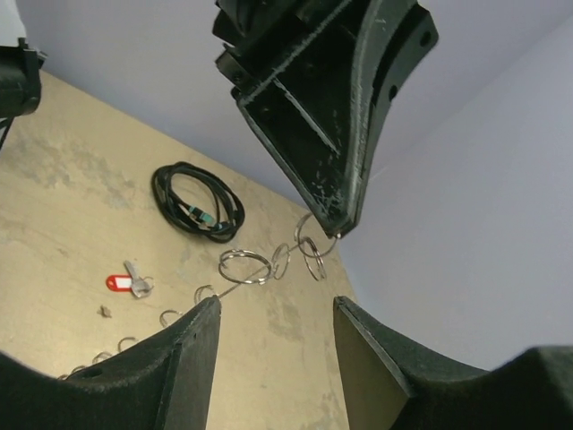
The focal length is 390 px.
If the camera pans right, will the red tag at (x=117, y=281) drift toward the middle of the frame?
no
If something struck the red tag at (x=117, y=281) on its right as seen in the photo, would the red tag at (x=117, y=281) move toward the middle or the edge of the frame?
the edge
